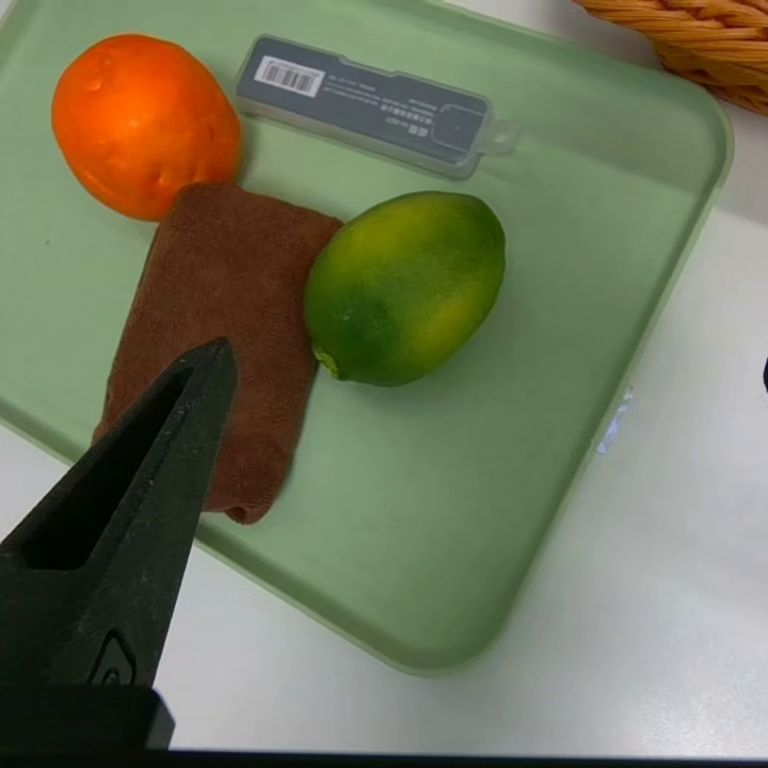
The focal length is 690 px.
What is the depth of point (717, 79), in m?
0.284
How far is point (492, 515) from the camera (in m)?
0.283
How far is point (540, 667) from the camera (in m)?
0.269
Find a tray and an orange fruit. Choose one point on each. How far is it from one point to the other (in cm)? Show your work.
Tray: pixel (393, 545), depth ≈ 28.8 cm
Orange fruit: pixel (146, 121), depth ≈ 27.6 cm
Difference in the image plane ≈ 19.9 cm
Depth difference = 28.8 - 27.6 = 1.2 cm
Total distance = √(difference in the image plane² + depth difference²) = √(19.9² + 1.2²) = 19.9 cm
